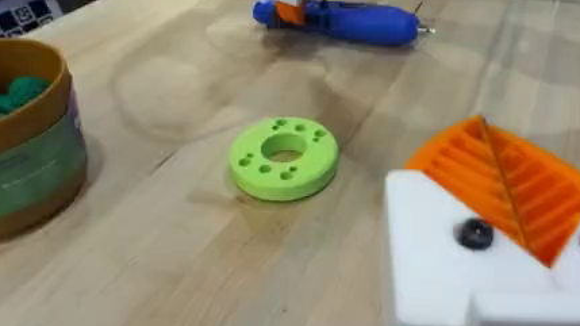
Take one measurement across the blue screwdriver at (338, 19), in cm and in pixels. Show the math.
Actual size ≈ 22.5 cm
Edges: (253, 9), (431, 31)
Apparent size = sqrt((431 - 253)^2 + (31 - 9)^2) = 179 px
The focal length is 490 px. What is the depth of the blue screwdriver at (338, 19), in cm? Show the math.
Distance = focal length * actual size / apparent size = 490 * 22.5 / 179 = 61.6 cm
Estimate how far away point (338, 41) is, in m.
0.604
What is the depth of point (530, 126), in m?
0.471
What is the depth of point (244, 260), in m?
0.342
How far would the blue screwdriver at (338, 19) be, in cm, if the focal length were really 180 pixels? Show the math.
Distance = focal length * actual size / apparent size = 180 * 22.5 / 179 = 22.6 cm
